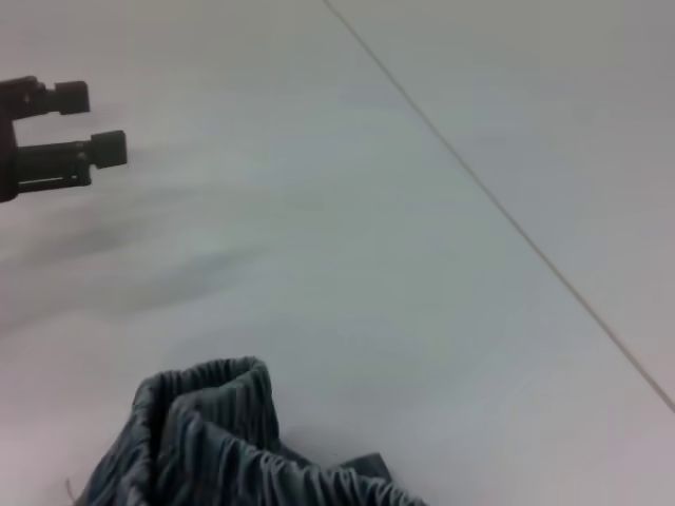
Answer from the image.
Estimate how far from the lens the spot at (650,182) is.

514 millimeters.

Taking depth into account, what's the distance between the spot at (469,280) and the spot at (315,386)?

133 millimeters.

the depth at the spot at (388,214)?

459 millimeters.

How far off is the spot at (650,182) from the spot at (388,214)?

221 millimeters.

